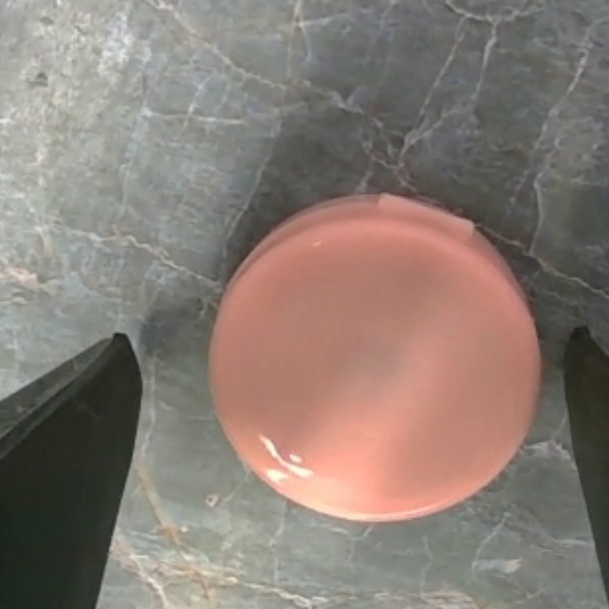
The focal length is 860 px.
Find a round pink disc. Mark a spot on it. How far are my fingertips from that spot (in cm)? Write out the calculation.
Where the fingertips would meet: at (349, 355), depth ≈ 15.0 cm
Round pink disc: at (377, 369), depth ≈ 13.2 cm
Ahead = object depth - fingertip depth = 13.2 - 15.0 = -1.8 cm
Right of the fingertips ≈ 0.5 cm
Down from the fingertips ≈ 0.0 cm
Straight-line distance = sqrt(ahead^2 + right^2 + down^2) = sqrt((-1.8)^2 + 0.5^2 + 0.0^2) = 1.9 cm
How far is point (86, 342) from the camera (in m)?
0.158
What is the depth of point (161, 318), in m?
0.156
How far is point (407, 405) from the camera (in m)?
0.134
